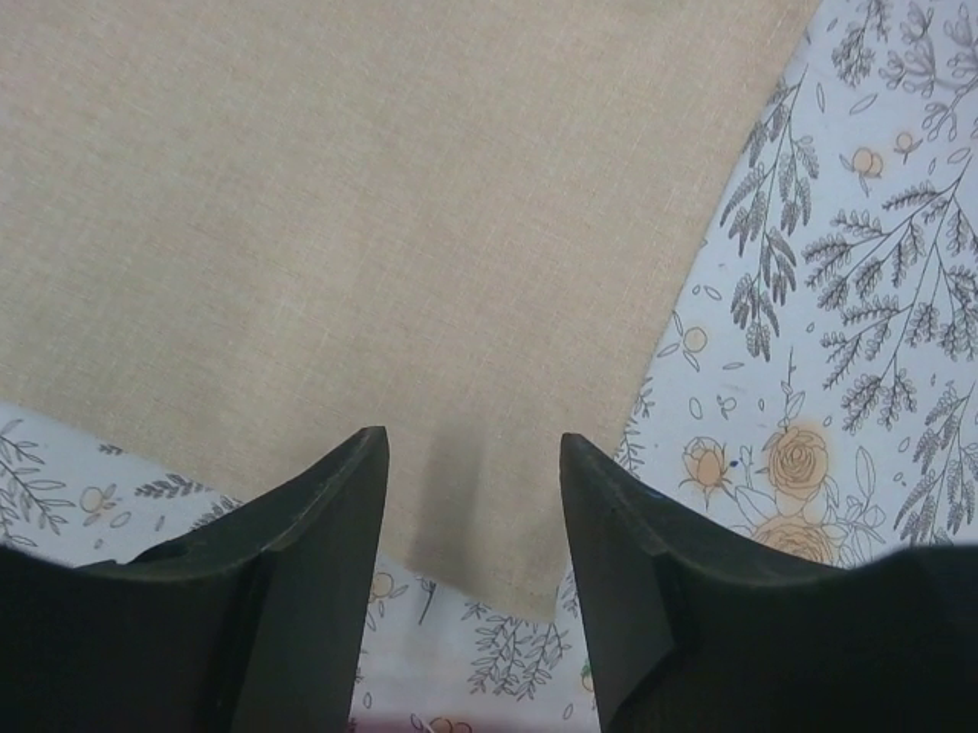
1. From the jaws, how far left or right is the fabric at pixel (297,222)?
2.3 inches to the left.
2. How far in the gripper's pointing direction does the fabric at pixel (297,222) lie beyond the fingertips?
3.2 inches.
